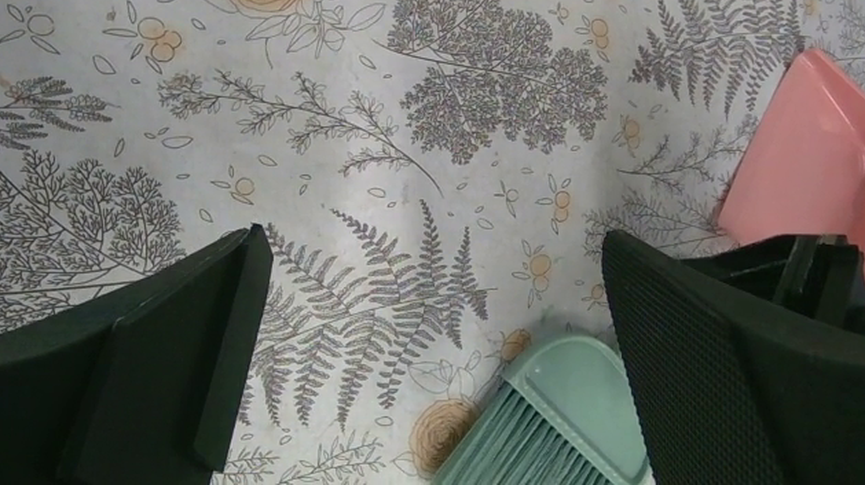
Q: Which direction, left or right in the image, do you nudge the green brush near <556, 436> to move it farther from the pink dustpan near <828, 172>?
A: left
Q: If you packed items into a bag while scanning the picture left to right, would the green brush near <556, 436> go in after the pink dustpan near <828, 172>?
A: no
